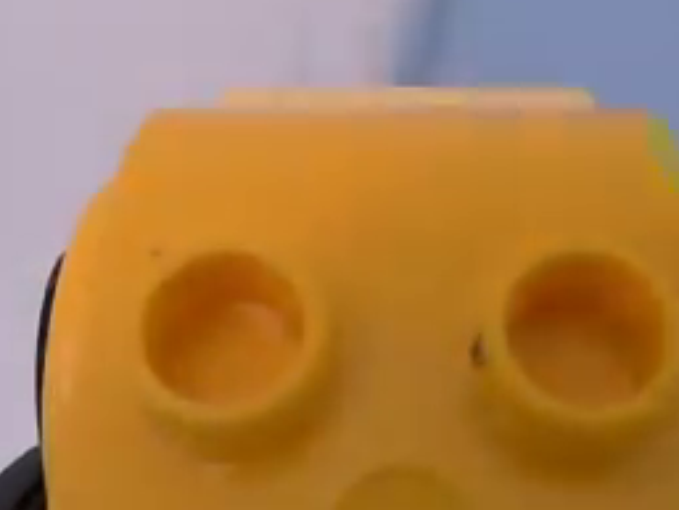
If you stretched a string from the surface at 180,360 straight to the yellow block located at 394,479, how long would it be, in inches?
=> approximately 0.6in
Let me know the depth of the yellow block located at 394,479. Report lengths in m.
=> approximately 0.066m
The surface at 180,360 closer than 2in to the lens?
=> nope
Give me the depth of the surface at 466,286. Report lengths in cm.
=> approximately 7.0cm
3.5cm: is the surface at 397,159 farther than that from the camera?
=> yep
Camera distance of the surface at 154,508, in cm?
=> approximately 6.6cm
